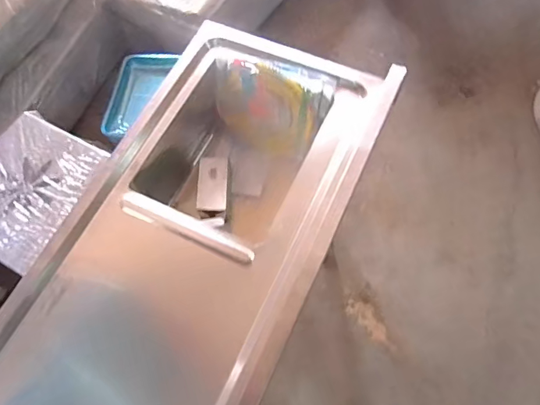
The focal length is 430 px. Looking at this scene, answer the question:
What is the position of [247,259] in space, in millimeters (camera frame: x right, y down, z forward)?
(-43, 107, 801)

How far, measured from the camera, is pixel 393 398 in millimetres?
1361

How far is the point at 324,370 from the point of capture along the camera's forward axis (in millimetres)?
1400

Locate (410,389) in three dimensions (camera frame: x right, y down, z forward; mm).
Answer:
(449, 598, 1367)

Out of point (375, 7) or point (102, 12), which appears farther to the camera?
point (375, 7)

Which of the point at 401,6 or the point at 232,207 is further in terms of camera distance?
the point at 401,6

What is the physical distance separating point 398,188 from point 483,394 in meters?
0.74

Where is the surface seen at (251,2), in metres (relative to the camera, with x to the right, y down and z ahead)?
(-0.076, -0.826, 1.761)

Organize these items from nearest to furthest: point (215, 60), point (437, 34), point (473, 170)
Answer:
point (215, 60)
point (473, 170)
point (437, 34)

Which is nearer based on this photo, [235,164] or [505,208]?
[235,164]

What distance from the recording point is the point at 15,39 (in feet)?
4.81

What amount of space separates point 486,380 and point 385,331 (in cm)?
32.5

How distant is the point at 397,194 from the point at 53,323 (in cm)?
126.8

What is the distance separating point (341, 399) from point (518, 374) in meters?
0.60

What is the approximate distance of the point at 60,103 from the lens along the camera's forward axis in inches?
69.65

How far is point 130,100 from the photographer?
5.456 feet

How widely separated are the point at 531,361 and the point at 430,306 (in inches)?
13.58

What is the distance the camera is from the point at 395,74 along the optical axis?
905 millimetres

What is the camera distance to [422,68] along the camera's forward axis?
1.82m

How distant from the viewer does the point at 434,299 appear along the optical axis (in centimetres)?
156.2

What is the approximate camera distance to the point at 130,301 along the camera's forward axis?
2.876 ft

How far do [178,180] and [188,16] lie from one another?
36.58 inches

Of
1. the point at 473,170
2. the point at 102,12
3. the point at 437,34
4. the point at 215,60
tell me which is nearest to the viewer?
the point at 215,60
